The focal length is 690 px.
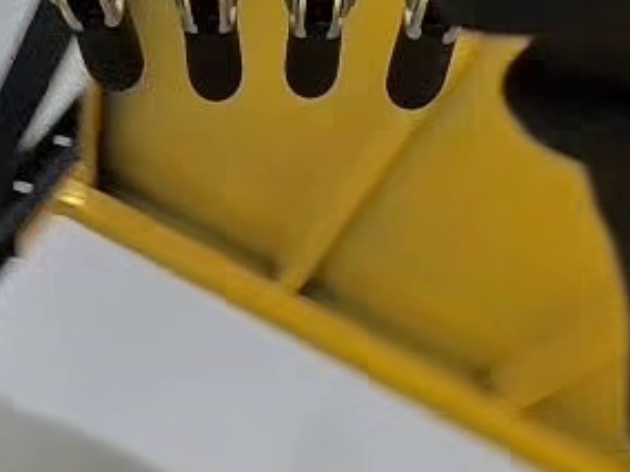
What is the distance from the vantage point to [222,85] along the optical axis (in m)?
0.209

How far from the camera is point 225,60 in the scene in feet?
0.651

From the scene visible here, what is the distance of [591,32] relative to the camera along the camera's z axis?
0.206 ft

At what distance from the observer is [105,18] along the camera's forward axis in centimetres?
15.1
